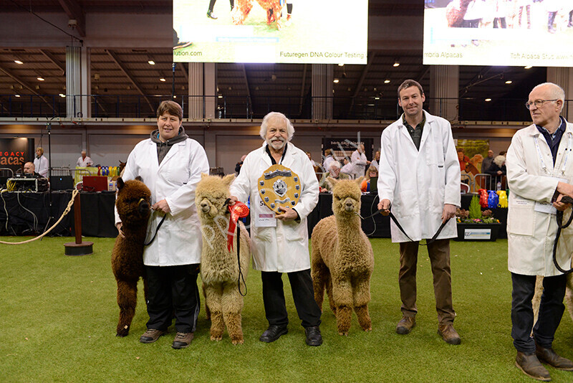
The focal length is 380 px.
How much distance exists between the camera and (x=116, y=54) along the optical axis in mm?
18594

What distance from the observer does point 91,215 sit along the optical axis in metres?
7.65

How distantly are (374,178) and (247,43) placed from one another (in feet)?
16.1

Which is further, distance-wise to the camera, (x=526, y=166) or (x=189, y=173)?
(x=189, y=173)

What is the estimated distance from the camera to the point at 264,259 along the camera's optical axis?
2.90 metres

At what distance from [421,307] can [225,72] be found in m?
19.3

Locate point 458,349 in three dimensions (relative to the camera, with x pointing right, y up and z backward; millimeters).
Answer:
(1254, -1155, -2795)

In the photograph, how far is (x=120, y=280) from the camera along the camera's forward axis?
299cm

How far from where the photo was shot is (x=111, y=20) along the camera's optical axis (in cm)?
1606

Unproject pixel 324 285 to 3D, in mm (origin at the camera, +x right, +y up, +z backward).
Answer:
(351, -880, -3570)

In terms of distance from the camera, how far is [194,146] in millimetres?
3070

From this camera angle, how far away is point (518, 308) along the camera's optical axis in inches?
96.3

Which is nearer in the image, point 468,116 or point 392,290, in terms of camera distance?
point 392,290

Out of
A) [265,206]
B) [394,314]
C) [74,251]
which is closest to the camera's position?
[265,206]

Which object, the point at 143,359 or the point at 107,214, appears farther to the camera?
the point at 107,214

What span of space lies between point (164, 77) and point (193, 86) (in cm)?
793

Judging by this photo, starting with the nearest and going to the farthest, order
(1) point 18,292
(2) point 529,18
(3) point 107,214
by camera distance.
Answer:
(1) point 18,292
(3) point 107,214
(2) point 529,18

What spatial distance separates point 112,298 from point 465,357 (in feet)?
11.0

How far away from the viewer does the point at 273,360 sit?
8.70 ft

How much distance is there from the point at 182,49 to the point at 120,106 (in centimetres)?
2347

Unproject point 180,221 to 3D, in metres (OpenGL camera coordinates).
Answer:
(-0.81, -0.23, -2.91)

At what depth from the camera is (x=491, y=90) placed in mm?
25094

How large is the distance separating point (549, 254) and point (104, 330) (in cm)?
332
